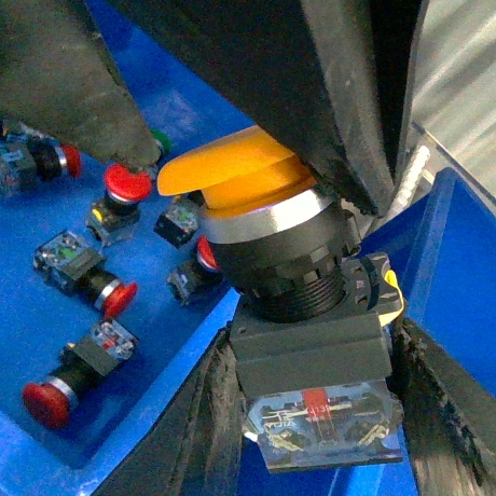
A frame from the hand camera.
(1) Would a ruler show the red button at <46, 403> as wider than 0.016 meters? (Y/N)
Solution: Y
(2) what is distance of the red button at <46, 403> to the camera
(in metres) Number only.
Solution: 0.255
